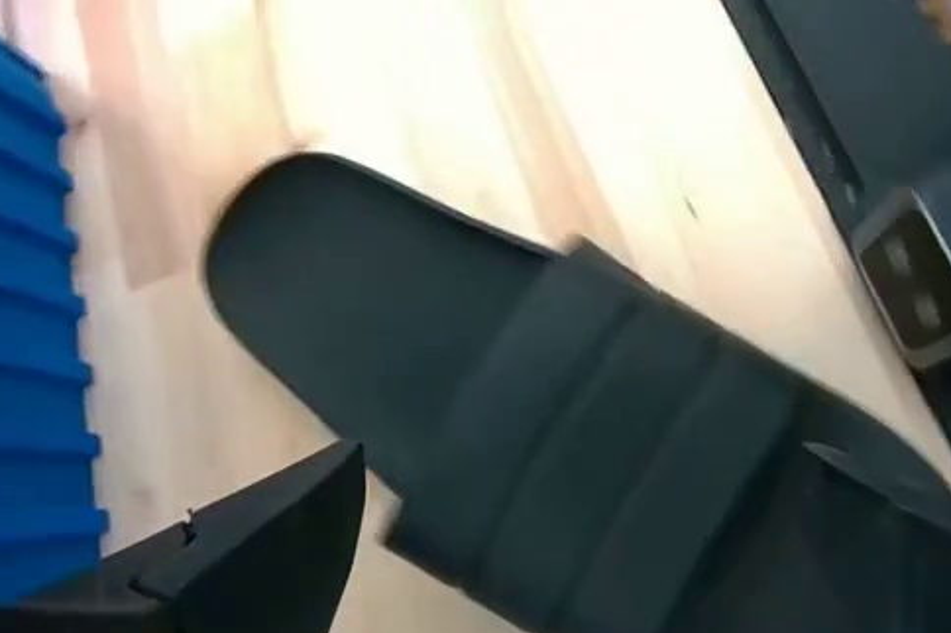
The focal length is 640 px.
The side-to-side move that centers the gripper on the black slide at [403, 309] is 5.7 cm left.
